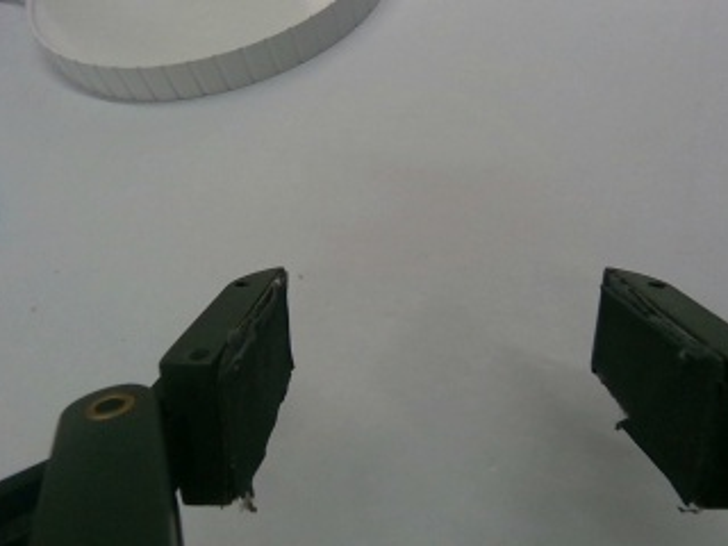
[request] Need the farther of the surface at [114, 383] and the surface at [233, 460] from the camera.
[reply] surface at [114, 383]
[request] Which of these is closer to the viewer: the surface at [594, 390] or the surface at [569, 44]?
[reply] surface at [594, 390]
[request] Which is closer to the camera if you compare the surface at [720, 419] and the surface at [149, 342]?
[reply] surface at [720, 419]
